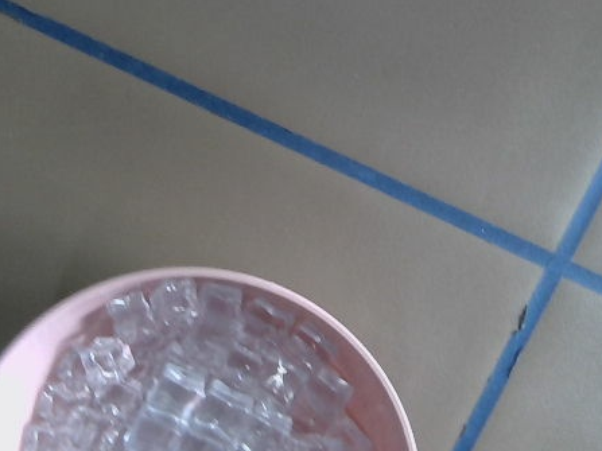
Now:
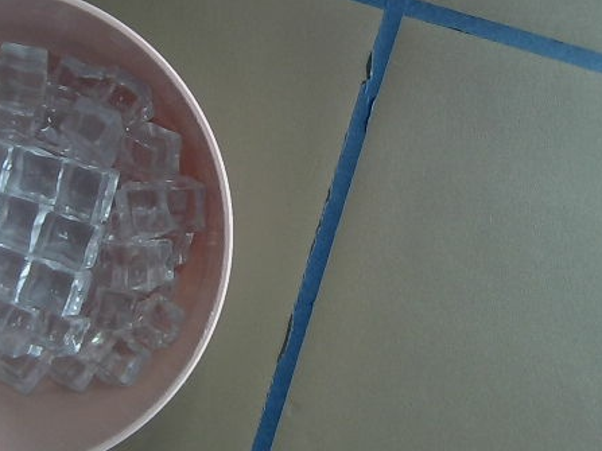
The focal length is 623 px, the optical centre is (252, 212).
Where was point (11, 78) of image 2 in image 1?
[207, 316]
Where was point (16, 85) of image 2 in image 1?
[210, 323]
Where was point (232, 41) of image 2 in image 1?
[397, 275]
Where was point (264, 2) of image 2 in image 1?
[434, 243]
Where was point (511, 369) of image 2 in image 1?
out of view
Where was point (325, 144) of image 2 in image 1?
[469, 385]
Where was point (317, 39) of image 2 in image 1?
[477, 286]
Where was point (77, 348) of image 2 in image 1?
out of view
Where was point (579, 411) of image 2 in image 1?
out of view
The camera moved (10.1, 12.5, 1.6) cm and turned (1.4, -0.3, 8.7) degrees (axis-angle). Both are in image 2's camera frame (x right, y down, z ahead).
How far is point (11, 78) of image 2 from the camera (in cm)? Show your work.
Match in image 1: (207, 316)
Lens distortion: small
With the camera's turn undone = (207, 316) rotated by (-1.4, 0.3, -8.7) degrees = (228, 337)
Disparity in y = 337 - 78 = 259 px
Pixels from centre = 337 - 212 = 125 px
Depth = (focal length * move down - pixels from centre * move ahead) / disparity = (623 * 12.5 - 125 * 1.6) / 259 = (7787.5 - 200) / 259 = 7587.5 / 259 = 29.3 cm
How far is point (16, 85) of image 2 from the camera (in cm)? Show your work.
Match in image 1: (210, 323)
Lens distortion: small
With the camera's turn undone = (210, 323) rotated by (-1.4, 0.3, -8.7) degrees = (232, 344)
Disparity in y = 344 - 85 = 259 px
Pixels from centre = 344 - 212 = 132 px
Depth = (focal length * move down - pixels from centre * move ahead) / disparity = (623 * 12.5 - 132 * 1.6) / 259 = (7787.5 - 211.2) / 259 = 7576.3 / 259 = 29.3 cm
